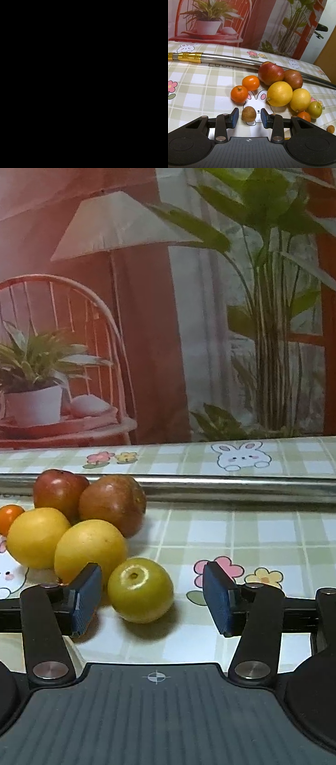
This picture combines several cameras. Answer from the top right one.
the small brown fruit @ [249, 114] real width (inches):
1
viewer distance to the small brown fruit @ [249, 114] (inches):
6
